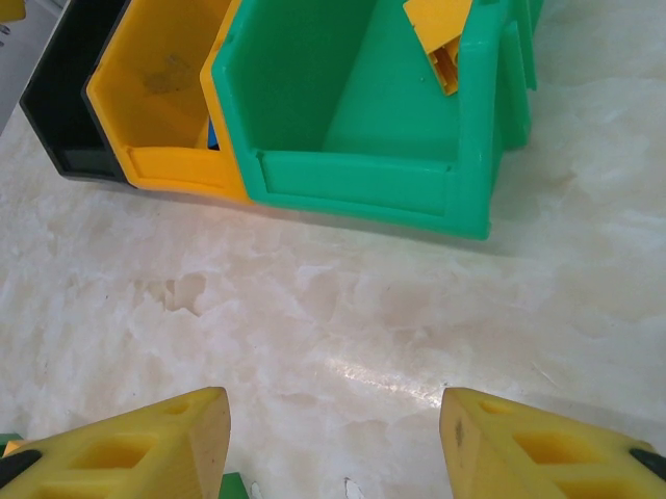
**to point at the orange-yellow bin located at <144, 93> how must the gripper move in left right and up down
Answer in a sentence.**
Move the gripper 125 millimeters to the left and 52 millimeters up.

**would 300 millimeters of forward travel leave the gripper short of the orange-yellow bin located at <144, 93>
True or false?**
false

**Let me know the depth of the black container located at <54, 108>. Answer in a sentence.**
That's 332 millimeters.

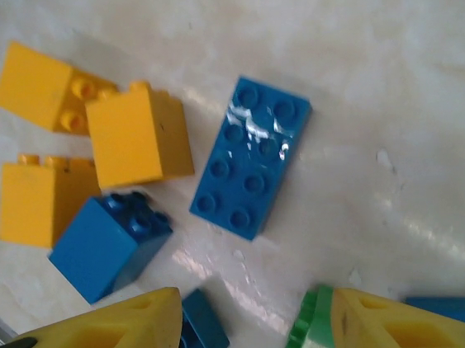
**to point at the blue brick located at <266, 118> how must the gripper move in left right and up down
Answer in a sentence.**
Move the gripper 5 millimeters to the right and 38 millimeters up.

**would 30 millimeters of forward travel leave the gripper short of the blue brick located at <266, 118>
True or false?**
true

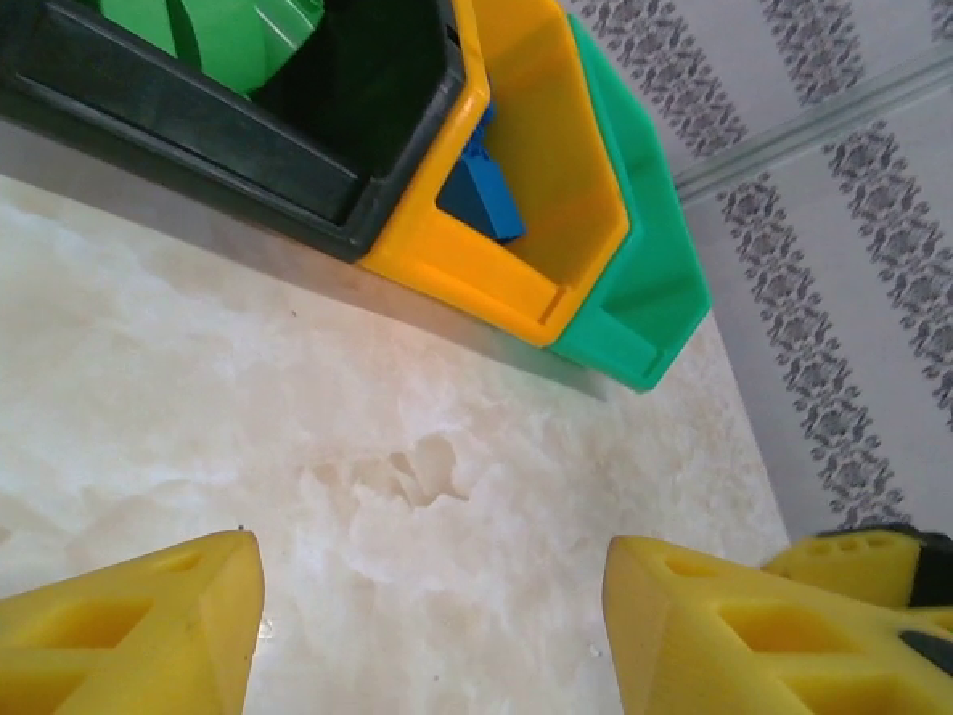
**to point at the black container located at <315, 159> how must the gripper move in left right and up down
Answer in a sentence.**
Move the gripper 34 millimeters to the left and 37 millimeters up.

**would 220 millimeters of forward travel leave the gripper short of the black container
True or false?**
false

